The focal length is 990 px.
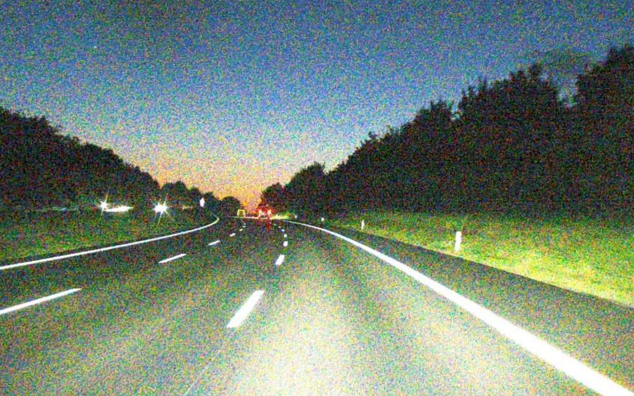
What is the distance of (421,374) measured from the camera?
9659 mm

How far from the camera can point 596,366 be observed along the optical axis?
33.3ft

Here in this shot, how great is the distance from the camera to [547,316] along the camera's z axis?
15348 mm

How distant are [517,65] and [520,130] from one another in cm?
1105

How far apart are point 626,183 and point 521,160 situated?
1868 centimetres

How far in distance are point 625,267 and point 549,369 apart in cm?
1545

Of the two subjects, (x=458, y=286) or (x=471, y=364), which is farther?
(x=458, y=286)

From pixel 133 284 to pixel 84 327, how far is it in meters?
8.57

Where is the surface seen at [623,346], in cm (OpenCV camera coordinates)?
(369, 171, 1173)

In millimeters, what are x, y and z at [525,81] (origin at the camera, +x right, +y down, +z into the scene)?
(13404, -7104, 62997)

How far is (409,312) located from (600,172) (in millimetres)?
17822

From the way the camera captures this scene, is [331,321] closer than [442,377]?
No

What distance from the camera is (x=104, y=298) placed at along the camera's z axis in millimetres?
18525

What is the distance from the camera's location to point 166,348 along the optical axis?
37.9ft

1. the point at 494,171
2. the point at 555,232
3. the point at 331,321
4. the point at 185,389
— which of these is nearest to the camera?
the point at 185,389

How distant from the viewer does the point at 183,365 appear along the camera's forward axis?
10.3 m

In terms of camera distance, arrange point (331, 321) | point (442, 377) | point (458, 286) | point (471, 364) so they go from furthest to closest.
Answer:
1. point (458, 286)
2. point (331, 321)
3. point (471, 364)
4. point (442, 377)

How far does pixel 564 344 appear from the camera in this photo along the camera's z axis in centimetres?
1202

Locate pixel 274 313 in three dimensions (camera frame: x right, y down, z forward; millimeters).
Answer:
(-676, 1749, 15712)

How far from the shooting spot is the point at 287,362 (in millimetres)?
10537

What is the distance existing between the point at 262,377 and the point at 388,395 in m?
1.48

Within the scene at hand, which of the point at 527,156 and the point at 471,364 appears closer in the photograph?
the point at 471,364

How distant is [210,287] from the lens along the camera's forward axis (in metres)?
21.2
